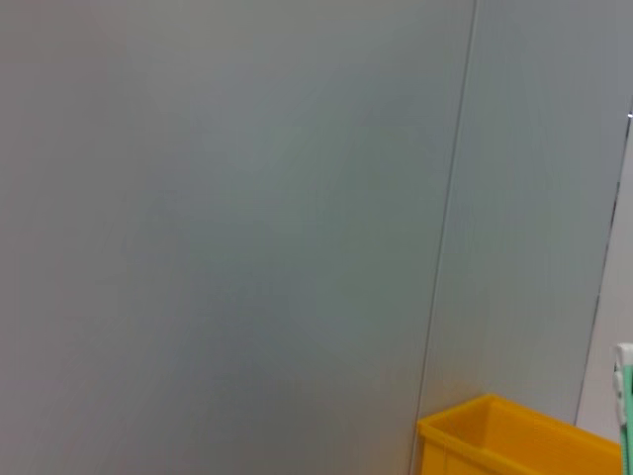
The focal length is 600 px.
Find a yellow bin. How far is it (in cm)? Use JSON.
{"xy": [487, 435], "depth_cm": 67.1}
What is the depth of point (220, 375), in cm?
41.5
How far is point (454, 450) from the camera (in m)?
0.557
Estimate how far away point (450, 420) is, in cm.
61.3
